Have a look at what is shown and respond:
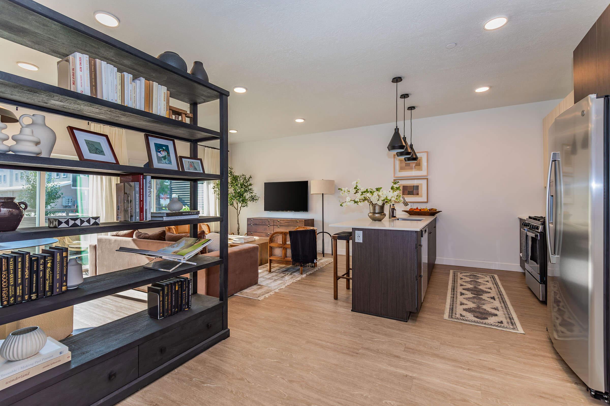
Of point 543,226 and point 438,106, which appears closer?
point 543,226

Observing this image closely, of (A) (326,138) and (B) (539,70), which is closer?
(B) (539,70)

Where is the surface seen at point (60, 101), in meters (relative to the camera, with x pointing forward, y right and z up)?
(1.56, -1.33, 0.55)

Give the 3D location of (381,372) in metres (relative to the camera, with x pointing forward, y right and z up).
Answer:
(1.95, 0.53, -1.16)

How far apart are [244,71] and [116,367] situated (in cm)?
296

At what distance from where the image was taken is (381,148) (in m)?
5.61

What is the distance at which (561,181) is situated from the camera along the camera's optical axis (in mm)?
1966

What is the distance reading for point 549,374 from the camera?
1.92 meters

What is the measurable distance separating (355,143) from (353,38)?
336 centimetres

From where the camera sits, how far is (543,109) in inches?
171

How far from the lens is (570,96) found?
10.4 ft

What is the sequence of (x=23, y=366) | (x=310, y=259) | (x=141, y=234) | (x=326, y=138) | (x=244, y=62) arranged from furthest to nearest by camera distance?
1. (x=326, y=138)
2. (x=310, y=259)
3. (x=141, y=234)
4. (x=244, y=62)
5. (x=23, y=366)

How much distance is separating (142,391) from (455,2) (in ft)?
11.2

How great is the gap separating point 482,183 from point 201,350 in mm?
4809

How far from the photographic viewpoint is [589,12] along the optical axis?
2244 millimetres

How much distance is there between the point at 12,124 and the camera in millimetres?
3986

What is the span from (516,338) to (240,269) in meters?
2.90

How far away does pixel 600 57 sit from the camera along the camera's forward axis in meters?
1.78

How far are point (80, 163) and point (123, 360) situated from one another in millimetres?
1162

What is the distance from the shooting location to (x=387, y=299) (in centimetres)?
284

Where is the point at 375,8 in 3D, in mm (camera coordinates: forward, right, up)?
(2195, 538, 1498)

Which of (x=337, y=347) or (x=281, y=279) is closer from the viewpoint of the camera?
(x=337, y=347)

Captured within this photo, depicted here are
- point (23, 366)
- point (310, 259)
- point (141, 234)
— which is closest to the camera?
point (23, 366)
